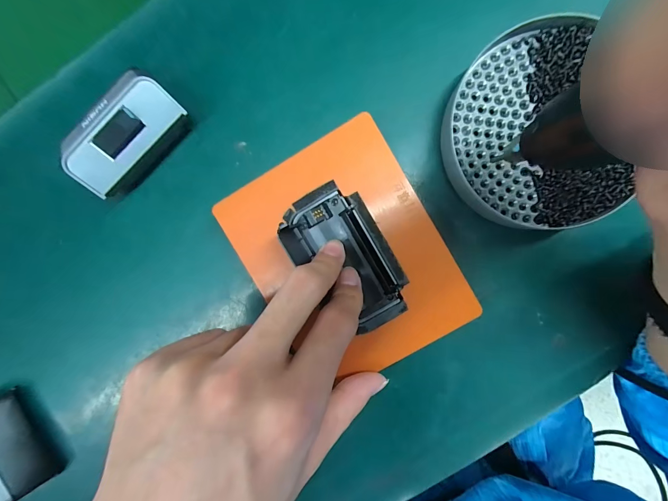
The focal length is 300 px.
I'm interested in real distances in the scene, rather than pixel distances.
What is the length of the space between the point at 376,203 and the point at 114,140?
0.158m

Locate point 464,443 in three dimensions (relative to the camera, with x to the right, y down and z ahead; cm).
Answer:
(8.7, 12.9, 19.9)

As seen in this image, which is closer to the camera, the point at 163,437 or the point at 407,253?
the point at 163,437

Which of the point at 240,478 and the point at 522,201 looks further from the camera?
the point at 522,201

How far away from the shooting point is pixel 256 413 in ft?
0.348

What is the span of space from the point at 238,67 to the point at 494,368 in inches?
10.06

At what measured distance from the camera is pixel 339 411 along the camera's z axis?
152 millimetres

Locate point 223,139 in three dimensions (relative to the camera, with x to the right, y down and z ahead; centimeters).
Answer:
(-7.2, -7.2, 19.5)

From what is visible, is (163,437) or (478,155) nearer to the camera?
(163,437)

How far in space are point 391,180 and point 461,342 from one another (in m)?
0.116

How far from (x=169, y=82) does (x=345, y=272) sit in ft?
0.537

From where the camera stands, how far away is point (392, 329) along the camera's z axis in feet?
0.594

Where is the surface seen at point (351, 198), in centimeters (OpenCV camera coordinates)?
(1.1, -3.0, 17.8)

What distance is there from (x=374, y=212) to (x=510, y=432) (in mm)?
170

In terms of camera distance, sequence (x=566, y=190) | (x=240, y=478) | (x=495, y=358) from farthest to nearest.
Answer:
(x=495, y=358) → (x=566, y=190) → (x=240, y=478)

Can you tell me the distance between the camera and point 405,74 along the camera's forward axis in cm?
19.7

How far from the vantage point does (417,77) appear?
0.197 m

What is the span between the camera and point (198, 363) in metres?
0.119

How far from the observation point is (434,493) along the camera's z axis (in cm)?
30.5

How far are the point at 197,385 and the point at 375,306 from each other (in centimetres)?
10.5

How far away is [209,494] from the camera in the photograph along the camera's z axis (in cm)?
10.1

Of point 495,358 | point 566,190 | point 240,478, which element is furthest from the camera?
point 495,358

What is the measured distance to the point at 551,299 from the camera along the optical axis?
0.628 feet
